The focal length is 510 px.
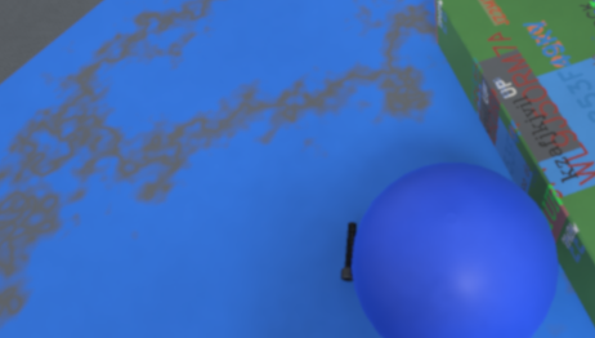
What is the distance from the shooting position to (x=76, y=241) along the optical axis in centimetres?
25.1

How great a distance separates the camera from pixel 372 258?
0.480 ft

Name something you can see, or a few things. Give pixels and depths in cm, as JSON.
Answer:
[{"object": "ball", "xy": [455, 266], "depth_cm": 13.0}, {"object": "bolt", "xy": [348, 253], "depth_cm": 20.5}]

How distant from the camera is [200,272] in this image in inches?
8.85

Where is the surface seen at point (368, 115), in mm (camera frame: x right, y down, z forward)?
(36, -26, 245)

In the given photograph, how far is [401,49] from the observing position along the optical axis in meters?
0.26

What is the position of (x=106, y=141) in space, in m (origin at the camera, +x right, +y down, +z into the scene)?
(-0.095, -0.014, 0.281)

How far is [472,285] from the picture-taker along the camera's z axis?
0.13 m

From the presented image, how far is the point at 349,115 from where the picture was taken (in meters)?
0.25

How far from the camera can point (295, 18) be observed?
295 mm

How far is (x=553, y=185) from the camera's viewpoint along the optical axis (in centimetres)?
16.7
